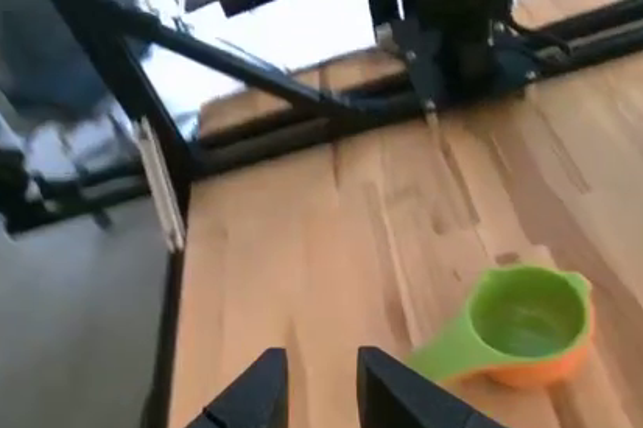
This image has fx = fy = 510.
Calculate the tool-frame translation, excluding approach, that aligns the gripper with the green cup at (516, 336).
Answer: Right 17.1 centimeters, then down 11.9 centimeters.
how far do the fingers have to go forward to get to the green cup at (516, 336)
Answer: 25.1 centimeters.
